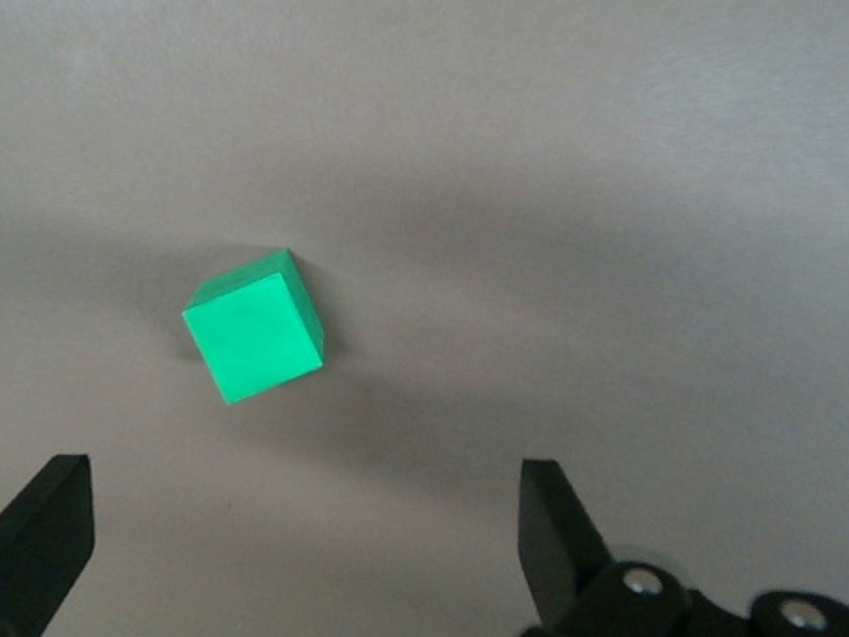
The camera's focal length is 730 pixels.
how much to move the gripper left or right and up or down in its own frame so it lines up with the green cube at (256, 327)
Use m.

0.019 m to the left, then 0.028 m up

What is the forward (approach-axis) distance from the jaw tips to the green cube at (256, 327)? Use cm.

5.7 cm

